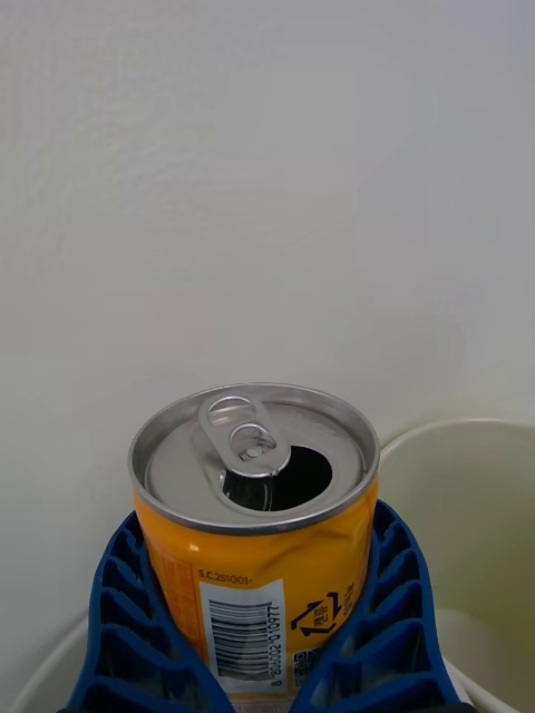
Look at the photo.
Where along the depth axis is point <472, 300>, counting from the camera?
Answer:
Around 30.7 centimetres
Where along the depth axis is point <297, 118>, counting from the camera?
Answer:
Around 19.3 centimetres
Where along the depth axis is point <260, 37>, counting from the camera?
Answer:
Around 17.5 centimetres
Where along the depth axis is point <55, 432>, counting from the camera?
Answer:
Around 17.9 centimetres
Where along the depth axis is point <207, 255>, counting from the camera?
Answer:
Around 19.1 centimetres
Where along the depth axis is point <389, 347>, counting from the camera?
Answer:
Around 27.7 centimetres
